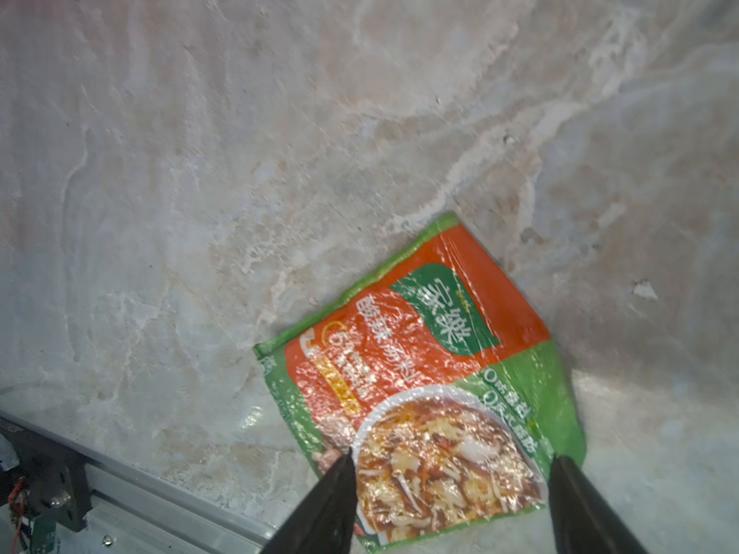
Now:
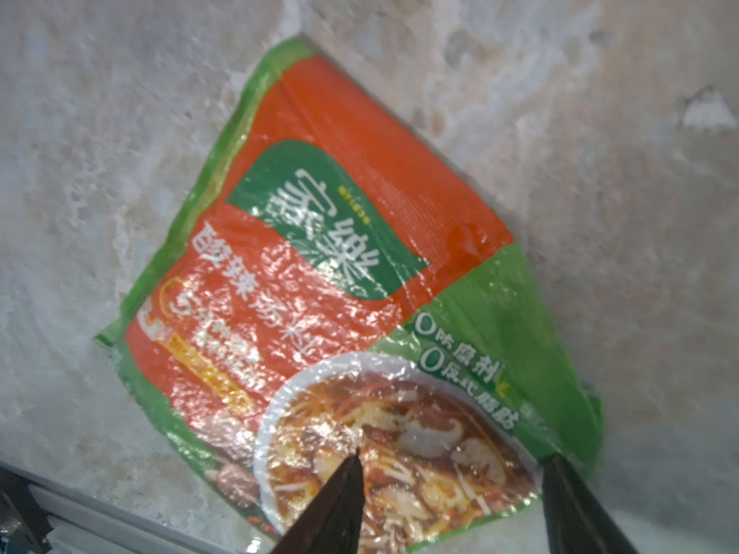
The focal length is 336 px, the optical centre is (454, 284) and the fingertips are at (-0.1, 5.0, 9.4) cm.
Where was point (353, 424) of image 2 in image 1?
[426, 431]
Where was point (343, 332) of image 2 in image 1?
[436, 371]
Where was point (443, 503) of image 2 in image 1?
[477, 497]
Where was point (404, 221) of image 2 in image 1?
[491, 316]
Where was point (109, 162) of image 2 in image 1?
[290, 240]
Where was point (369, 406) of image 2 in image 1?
[441, 421]
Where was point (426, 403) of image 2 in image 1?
[480, 425]
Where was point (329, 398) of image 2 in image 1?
[414, 412]
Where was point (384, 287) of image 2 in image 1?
[470, 349]
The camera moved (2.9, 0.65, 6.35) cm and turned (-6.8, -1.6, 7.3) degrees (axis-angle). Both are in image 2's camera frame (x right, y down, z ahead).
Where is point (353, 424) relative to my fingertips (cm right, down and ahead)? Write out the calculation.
Match in image 1: (426, 431)
Lens distortion: small
Without the rotation = (426, 431) rotated by (6.8, 1.6, -7.3) degrees = (452, 387)
Shift in x = 452 - 353 = 99 px
Pixels from centre = 452 - 454 = -2 px
Depth = (focal length * move right - pixels from centre * move ahead) / shift = (336 * 2.9 - (-2) * 6.35) / 99 = (974.4 - (-12.7)) / 99 = 987.1 / 99 = 10.0 cm
Right of the camera ~ -3.0 cm
Down from the camera ~ 3.9 cm
From the fingertips = (right, down, depth) - fingertips = (-3.0, 3.9, 10.0) - (-0.1, 5.0, 9.4) = (-2.9, -1.1, 0.6) cm
Between the fingers? maybe
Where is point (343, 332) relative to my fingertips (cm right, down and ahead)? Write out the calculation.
Match in image 1: (436, 371)
Lens distortion: small
Without the rotation = (436, 371) rotated by (6.8, 1.6, -7.3) degrees = (454, 331)
Shift in x = 454 - 343 = 111 px
Pixels from centre = 454 - 454 = 0 px
Depth = (focal length * move right - pixels from centre * move ahead) / shift = (336 * 2.9 - 0 * 6.35) / 111 = (974.4 - 0) / 111 = 974.4 / 111 = 8.8 cm
Right of the camera = (x - centre x) * depth / focal length = (343 - 454) * 8.8 / 336 = -2.9 cm
Down from the camera = (y - centre y) * depth / focal length = (332 - 284) * 8.8 / 336 = 1.3 cm
From the fingertips = (right, down, depth) - fingertips = (-2.9, 1.3, 8.8) - (-0.1, 5.0, 9.4) = (-2.8, -3.7, -0.6) cm
Between the fingers? no
